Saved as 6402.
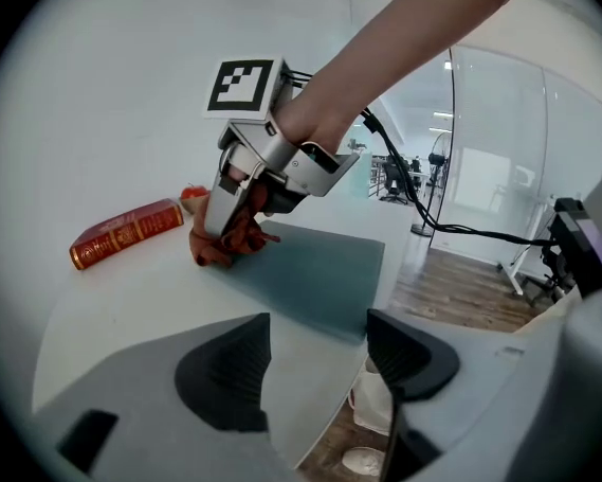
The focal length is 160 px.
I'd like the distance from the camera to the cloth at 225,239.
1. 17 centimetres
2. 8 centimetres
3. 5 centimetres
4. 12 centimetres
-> 1.
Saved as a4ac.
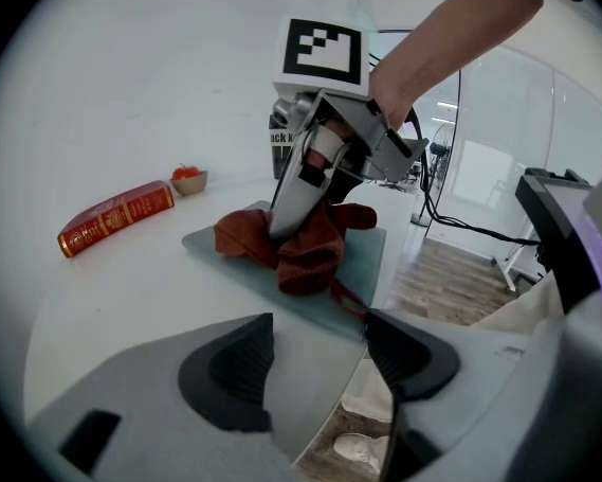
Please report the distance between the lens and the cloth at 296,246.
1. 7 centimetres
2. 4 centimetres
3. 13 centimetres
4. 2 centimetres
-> 3.
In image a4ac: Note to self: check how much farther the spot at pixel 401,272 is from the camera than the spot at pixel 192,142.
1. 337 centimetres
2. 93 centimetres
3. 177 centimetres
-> 2.
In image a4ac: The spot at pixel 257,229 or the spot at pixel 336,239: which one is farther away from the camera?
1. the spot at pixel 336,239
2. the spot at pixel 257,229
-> 2.
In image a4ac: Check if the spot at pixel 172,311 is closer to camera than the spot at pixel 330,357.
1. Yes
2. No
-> 2.
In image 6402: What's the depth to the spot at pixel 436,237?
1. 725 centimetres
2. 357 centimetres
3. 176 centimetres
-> 3.
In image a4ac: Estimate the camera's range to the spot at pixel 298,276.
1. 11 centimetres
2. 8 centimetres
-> 1.
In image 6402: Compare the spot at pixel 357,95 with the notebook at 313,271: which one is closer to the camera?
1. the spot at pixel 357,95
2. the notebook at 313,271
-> 1.
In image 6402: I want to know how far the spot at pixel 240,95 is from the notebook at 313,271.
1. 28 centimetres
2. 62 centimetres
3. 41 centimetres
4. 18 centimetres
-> 4.
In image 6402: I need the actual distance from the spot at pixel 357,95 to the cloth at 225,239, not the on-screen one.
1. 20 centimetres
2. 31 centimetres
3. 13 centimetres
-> 1.
